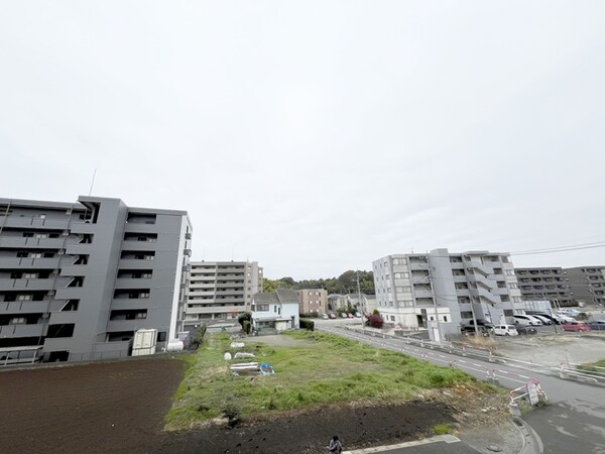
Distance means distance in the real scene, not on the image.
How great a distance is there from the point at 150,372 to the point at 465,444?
22507mm

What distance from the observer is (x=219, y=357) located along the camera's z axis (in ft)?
82.8

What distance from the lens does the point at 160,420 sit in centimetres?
1194

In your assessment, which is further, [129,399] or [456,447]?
[129,399]

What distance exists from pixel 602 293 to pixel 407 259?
7109 cm

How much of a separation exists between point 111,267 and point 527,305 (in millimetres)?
74382

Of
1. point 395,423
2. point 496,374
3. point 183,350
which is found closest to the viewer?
point 395,423

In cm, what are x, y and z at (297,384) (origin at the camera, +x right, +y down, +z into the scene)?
(-28, 962, 1553)

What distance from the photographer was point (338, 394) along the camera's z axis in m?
13.9

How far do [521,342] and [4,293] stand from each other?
58.0 m

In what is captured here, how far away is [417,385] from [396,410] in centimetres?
412

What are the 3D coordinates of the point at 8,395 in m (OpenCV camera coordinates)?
(-18.37, 10.55, 15.92)

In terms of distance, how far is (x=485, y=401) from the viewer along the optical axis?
13.4 meters

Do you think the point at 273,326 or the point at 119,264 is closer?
the point at 119,264

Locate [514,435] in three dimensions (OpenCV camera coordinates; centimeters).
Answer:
(826, 810, 991)

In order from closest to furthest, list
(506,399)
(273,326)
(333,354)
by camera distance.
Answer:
(506,399) → (333,354) → (273,326)

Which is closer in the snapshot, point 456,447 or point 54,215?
point 456,447

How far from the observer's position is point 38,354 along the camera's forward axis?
86.6ft

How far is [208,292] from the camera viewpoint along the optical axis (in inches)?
2776

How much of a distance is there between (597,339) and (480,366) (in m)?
22.8

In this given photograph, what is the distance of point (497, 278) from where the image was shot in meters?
46.6

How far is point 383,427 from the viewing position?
10742 mm

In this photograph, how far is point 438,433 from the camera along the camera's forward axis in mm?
10156
